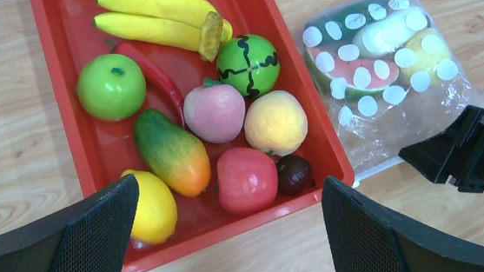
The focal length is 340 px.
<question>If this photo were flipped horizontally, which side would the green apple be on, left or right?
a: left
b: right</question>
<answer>b</answer>
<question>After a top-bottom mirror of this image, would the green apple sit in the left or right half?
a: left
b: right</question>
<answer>a</answer>
